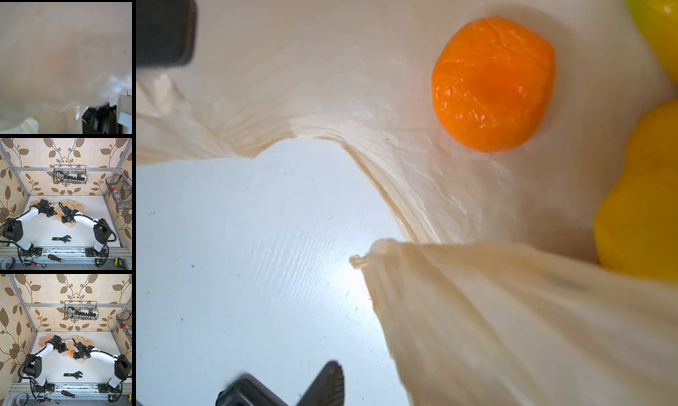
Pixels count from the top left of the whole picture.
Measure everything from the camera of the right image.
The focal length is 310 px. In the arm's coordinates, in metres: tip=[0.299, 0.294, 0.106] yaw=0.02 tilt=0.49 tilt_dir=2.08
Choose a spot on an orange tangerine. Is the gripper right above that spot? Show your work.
Orange tangerine: at (493, 84)
Spot straight below the gripper: (448, 288)
Error right in the picture ≈ 0.023 m
Error up in the picture ≈ 0.101 m
Picture right, in the arm's axes = (cos(yaw), sin(yaw)) = (cos(0.02), sin(0.02)) = (1.000, 0.020)
Picture up, in the arm's axes = (-sin(yaw), cos(yaw)) = (-0.020, 1.000)
Move = error right × picture right + error up × picture up = 0.023 × (1.000, 0.020) + 0.101 × (-0.020, 1.000) = (0.021, 0.101) m
New position = tip + move = (0.299, 0.294) + (0.021, 0.101) = (0.320, 0.395) m
Length of the move = √(0.021² + 0.101²) = 0.103 m
Lined up (within 0.02 m)? 0.103 ≥ 0.02, so no
